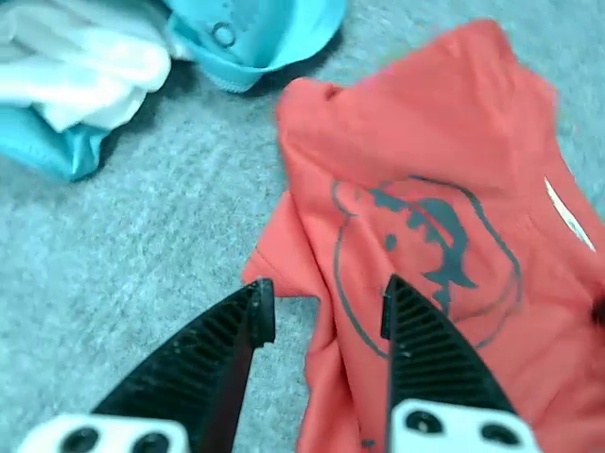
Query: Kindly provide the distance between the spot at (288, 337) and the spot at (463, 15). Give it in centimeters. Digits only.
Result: 24.3
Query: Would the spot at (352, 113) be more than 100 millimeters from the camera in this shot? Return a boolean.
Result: True
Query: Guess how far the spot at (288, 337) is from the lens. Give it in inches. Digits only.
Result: 9.1
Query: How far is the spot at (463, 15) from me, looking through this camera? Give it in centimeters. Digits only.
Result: 29.3
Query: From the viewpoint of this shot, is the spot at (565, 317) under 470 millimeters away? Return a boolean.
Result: True
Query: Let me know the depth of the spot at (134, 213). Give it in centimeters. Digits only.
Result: 23.2
